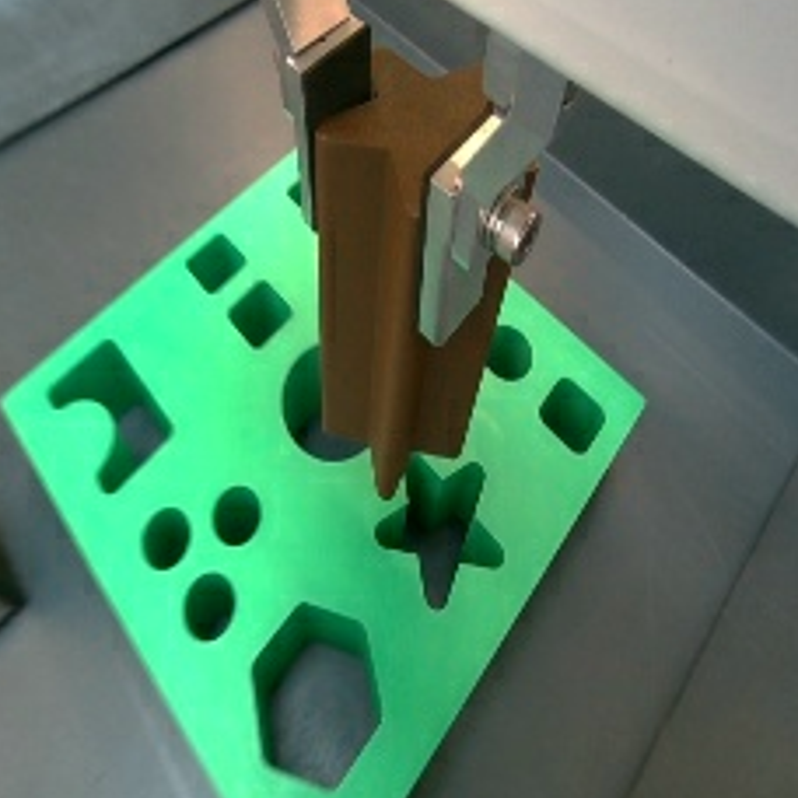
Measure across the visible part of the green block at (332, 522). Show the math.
Physical span ~ 24.6 cm
Edges: (58, 351), (506, 631)
Span in the image = sqrt((506 - 58)**2 + (631 - 351)**2) = 528 px
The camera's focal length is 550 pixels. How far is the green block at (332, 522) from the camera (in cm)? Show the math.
Depth = focal length * physical span / span in the image = 550 * 24.6 / 528 = 25.6 cm
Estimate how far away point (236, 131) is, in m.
0.438
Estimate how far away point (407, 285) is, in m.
0.134
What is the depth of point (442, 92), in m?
0.141
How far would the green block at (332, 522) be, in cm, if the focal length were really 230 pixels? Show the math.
Depth = focal length * physical span / span in the image = 230 * 24.6 / 528 = 10.7 cm
